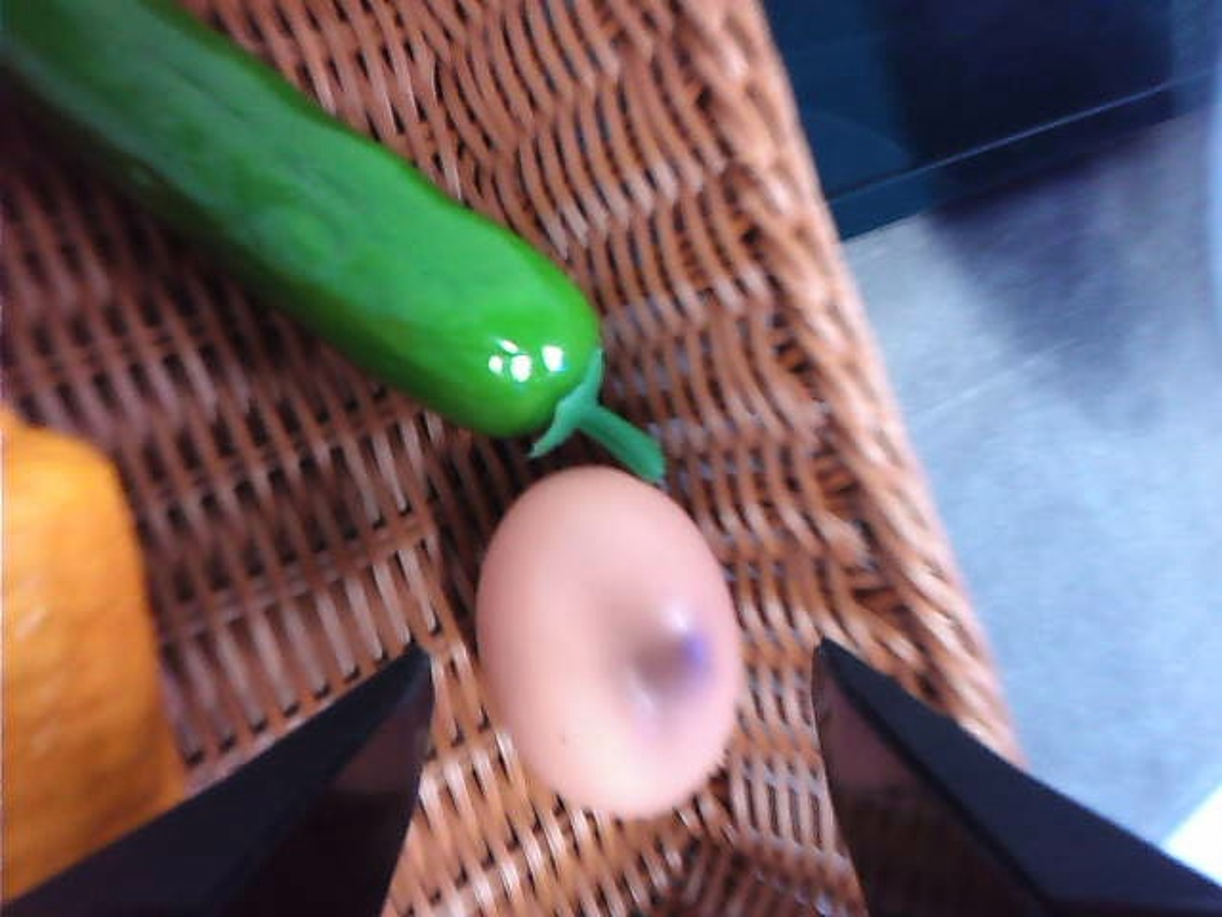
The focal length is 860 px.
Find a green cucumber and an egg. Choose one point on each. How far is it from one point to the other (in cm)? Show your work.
Green cucumber: pixel (316, 213), depth ≈ 12.9 cm
Egg: pixel (608, 640), depth ≈ 13.3 cm
Offset across the image ≈ 7.8 cm
Depth offset = 13.3 − 12.9 = 0.4 cm
Straight-line distance = √(offset across the image² + depth offset²) = √(7.8² + 0.4²) = 7.8 cm
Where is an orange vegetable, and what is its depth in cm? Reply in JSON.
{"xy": [67, 652], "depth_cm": 10.1}
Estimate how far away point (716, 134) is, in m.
0.138
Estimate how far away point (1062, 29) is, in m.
0.252
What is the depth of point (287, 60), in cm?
15.5
